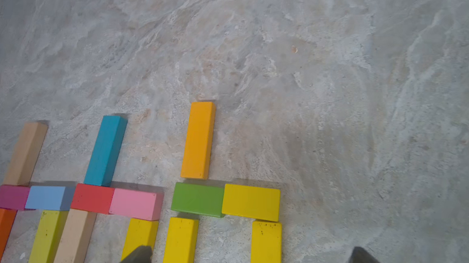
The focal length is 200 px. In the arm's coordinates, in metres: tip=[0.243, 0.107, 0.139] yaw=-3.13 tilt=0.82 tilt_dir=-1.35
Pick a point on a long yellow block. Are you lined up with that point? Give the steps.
Long yellow block: pixel (266, 237)
Spot straight below the gripper: (275, 233)
Error right in the picture ≈ -0.010 m
Error up in the picture ≈ -0.003 m
Picture right, in the arm's axes = (cos(yaw), sin(yaw)) = (cos(-3.13), sin(-3.13)) = (-1.000, -0.012)
Picture up, in the arm's axes = (-sin(yaw), cos(yaw)) = (0.012, -1.000)
Move = error right · picture right + error up · picture up = -0.010 · (-1.000, -0.012) + (-0.003) · (0.012, -1.000) = (0.010, 0.003) m
Target = tip + move = (0.243, 0.107) + (0.010, 0.003) = (0.253, 0.110) m
Distance to move = √(0.010² + 0.003²) = 0.010 m
Lined up (within 0.02 m)? 0.010 < 0.02, so yes
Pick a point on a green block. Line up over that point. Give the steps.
Green block: pixel (197, 199)
Spot straight below the gripper: (275, 233)
Error right in the picture ≈ -0.086 m
Error up in the picture ≈ 0.031 m
Picture right, in the arm's axes = (cos(yaw), sin(yaw)) = (cos(-3.13), sin(-3.13)) = (-1.000, -0.012)
Picture up, in the arm's axes = (-sin(yaw), cos(yaw)) = (0.012, -1.000)
Move = error right · picture right + error up · picture up = -0.086 · (-1.000, -0.012) + 0.031 · (0.012, -1.000) = (0.086, -0.030) m
Target = tip + move = (0.243, 0.107) + (0.086, -0.030) = (0.329, 0.077) m
Distance to move = √(0.086² + (-0.030)²) = 0.091 m
Lined up to begin with (within 0.02 m)? 0.091 ≥ 0.02, so no
